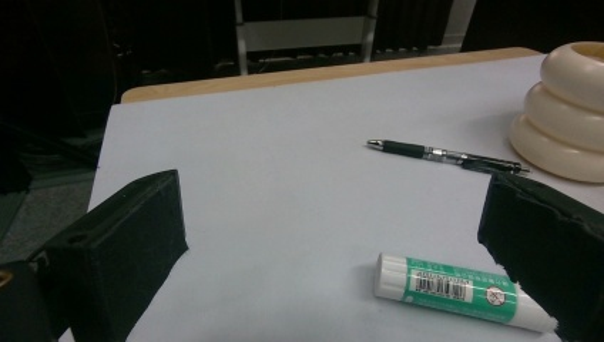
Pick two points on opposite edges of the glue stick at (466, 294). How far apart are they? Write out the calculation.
True span ≈ 2.5 cm
Endpoints: (462, 314), (472, 269)
Span in the image = √((472 − 462)² + (314 − 269)²) = 46 px
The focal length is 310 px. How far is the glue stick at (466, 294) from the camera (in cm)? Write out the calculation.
Depth = focal length × true span / span in the image = 310 × 2.5 / 46 = 16.8 cm
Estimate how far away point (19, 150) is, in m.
1.182
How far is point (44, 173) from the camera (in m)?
1.207
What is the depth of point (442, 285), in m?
0.167
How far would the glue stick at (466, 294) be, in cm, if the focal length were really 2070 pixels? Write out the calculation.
Depth = focal length × true span / span in the image = 2070 × 2.5 / 46 = 112.5 cm
